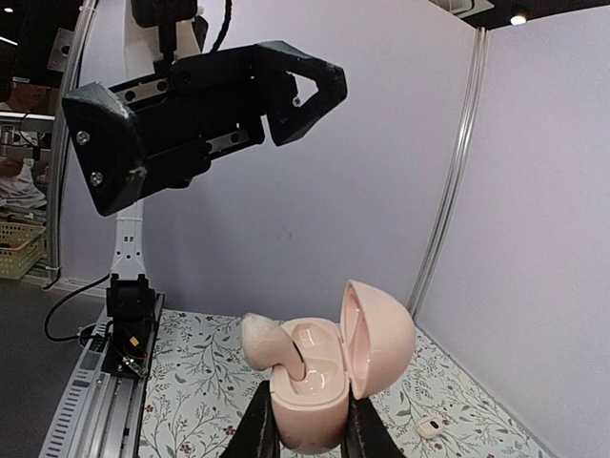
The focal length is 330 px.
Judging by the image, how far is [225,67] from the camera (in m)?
0.172

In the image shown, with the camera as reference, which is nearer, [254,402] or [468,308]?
[254,402]

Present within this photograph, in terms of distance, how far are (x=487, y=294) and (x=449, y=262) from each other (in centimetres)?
17.2

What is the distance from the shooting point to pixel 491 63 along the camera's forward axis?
764mm

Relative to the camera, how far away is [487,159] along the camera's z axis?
77.2 centimetres

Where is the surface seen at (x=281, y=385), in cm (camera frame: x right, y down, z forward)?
(-0.6, 3.9, 7.4)

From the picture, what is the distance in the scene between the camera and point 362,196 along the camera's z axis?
0.826m

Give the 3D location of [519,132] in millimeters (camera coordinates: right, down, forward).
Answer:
(535, -237, 669)

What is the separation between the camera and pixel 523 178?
653 mm

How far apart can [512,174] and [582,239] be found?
0.258 m

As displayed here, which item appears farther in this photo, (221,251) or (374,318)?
(221,251)

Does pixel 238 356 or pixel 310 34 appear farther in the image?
pixel 310 34

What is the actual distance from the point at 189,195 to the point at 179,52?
22.24 inches

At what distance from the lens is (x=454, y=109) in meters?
0.833

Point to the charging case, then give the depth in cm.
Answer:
(319, 396), 7.1 cm

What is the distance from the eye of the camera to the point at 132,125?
0.090 meters

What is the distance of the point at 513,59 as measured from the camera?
684 millimetres

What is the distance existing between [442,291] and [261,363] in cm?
89.9
